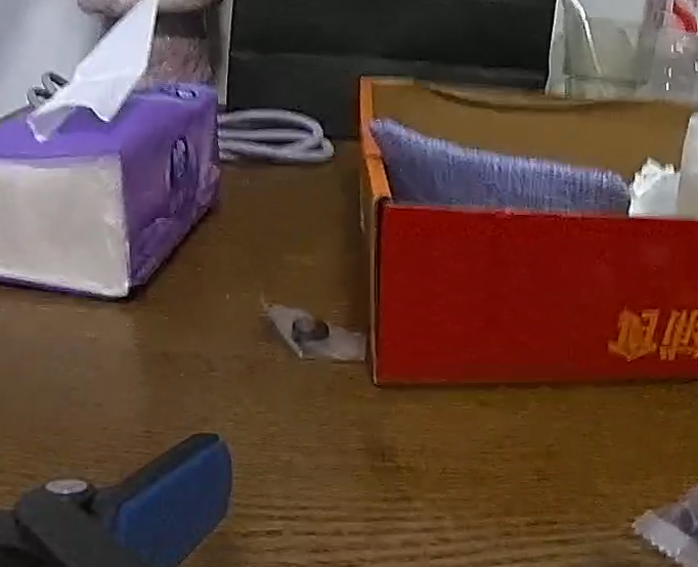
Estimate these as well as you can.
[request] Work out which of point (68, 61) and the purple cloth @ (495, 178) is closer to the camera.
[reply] The purple cloth @ (495, 178) sits closer.
